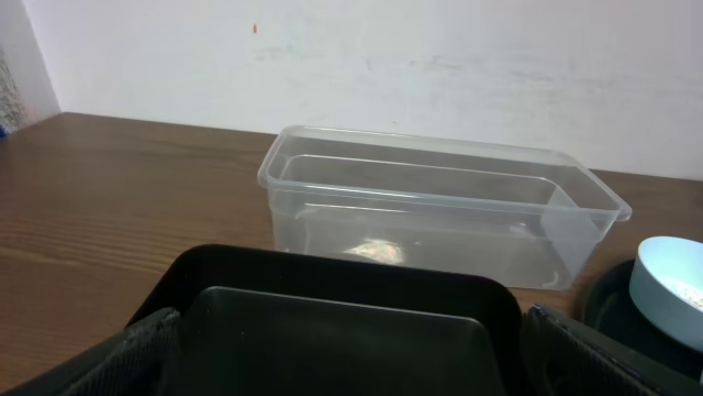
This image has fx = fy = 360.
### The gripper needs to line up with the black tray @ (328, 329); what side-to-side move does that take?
left: 20 mm

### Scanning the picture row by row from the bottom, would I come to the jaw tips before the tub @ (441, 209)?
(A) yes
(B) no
(A)

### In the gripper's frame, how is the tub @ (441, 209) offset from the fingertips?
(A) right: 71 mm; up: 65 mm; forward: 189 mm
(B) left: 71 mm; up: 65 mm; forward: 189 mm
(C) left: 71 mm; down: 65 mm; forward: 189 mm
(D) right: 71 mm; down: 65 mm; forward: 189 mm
(D)

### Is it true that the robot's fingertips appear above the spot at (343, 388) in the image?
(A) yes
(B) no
(A)

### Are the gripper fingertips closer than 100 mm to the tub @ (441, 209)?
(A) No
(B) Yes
(A)

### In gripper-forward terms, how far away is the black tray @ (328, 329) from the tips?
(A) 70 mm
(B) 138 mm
(B)

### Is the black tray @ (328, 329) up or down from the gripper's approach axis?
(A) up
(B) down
(B)

